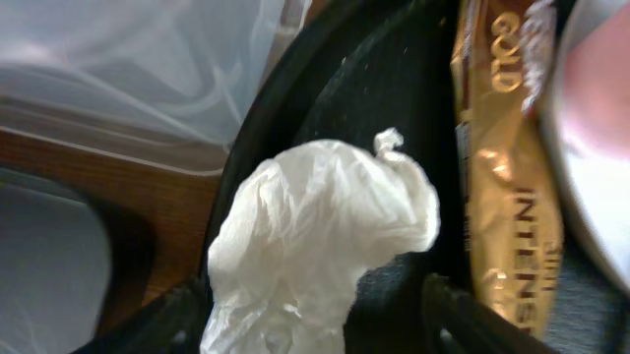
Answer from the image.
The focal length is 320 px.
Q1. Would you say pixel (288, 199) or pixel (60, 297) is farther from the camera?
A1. Pixel (60, 297)

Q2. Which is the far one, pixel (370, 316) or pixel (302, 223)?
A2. Pixel (370, 316)

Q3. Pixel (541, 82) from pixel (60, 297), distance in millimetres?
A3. 198 millimeters

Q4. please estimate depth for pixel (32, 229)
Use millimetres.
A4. 123 millimeters

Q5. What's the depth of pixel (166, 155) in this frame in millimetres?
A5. 128 millimeters

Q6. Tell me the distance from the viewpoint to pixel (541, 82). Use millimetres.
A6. 118 millimeters

